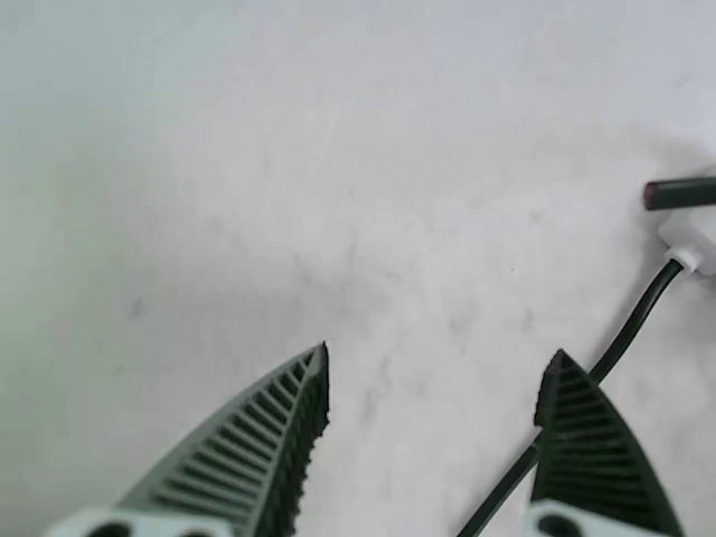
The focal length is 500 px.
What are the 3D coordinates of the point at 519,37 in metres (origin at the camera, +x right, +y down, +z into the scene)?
(0.079, -0.113, 0.247)

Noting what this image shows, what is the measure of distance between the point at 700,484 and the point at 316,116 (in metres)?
0.21

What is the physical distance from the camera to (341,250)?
215mm

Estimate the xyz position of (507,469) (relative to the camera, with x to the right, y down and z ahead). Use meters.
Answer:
(0.055, 0.074, 0.188)

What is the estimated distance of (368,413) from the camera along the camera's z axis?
0.639ft

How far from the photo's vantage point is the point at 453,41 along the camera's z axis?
0.25m

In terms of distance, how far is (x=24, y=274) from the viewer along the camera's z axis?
21.4cm

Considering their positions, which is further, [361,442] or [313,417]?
[361,442]

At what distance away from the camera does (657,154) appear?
0.23 m

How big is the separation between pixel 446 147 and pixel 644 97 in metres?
0.10

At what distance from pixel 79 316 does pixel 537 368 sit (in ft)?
0.61

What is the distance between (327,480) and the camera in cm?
18.8

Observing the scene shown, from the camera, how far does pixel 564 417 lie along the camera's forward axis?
9.9 centimetres

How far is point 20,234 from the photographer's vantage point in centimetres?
21.9

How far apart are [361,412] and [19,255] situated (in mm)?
159

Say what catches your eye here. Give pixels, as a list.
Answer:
- black cord [628, 337]

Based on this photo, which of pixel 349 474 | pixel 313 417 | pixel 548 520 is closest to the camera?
pixel 548 520
